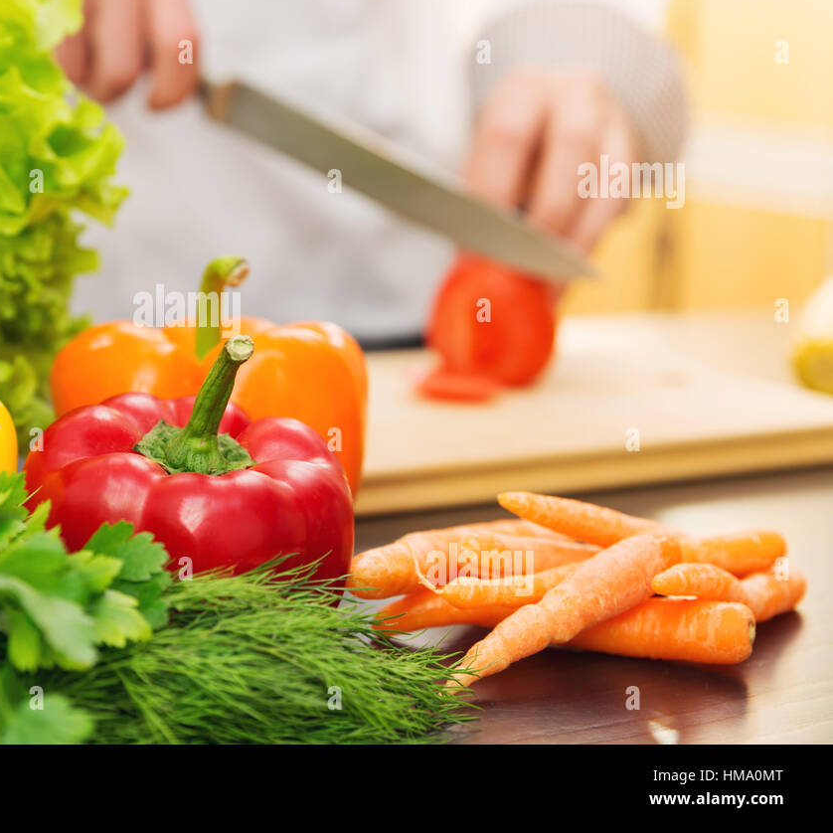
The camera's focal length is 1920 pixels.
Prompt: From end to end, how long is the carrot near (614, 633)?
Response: 11.2 centimeters.

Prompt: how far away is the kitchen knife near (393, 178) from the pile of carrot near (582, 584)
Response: 31.0 centimeters.

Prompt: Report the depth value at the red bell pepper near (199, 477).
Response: 55.4 centimeters.

